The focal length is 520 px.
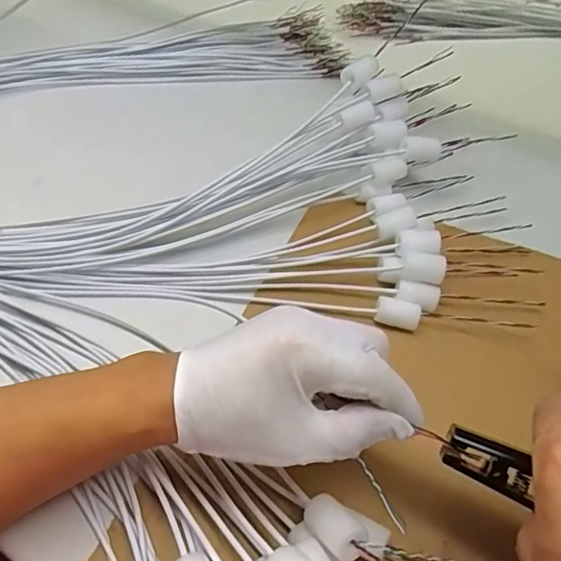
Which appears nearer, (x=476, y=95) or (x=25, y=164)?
(x=25, y=164)

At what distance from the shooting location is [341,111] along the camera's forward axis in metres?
0.487

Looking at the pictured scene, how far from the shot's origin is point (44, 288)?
1.412 ft

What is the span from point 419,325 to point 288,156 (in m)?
0.194

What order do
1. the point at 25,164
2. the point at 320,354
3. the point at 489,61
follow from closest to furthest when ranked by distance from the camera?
the point at 320,354 → the point at 25,164 → the point at 489,61

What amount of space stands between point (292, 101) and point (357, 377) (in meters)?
0.511

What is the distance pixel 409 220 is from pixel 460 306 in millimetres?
84

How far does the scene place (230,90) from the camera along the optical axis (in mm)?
660

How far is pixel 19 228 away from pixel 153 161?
256 millimetres

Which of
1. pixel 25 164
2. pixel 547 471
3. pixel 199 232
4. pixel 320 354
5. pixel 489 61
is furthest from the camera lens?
pixel 489 61

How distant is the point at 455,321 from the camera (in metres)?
0.408

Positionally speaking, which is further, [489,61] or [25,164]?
[489,61]

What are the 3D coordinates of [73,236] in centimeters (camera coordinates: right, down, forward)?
(-18.0, -3.9, 45.1)

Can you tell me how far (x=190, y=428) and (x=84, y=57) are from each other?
55.0 cm

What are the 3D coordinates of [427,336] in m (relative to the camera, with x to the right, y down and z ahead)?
(0.117, 0.045, 0.412)

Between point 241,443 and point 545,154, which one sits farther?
point 545,154

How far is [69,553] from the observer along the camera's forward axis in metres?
0.313

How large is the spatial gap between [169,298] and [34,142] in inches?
13.28

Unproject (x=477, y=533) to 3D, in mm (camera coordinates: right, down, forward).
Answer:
(120, 154, 315)

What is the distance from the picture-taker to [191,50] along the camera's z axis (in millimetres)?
667

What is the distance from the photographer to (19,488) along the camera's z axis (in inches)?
11.08

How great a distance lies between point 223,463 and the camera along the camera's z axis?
34.2cm

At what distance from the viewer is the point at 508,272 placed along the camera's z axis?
0.449m
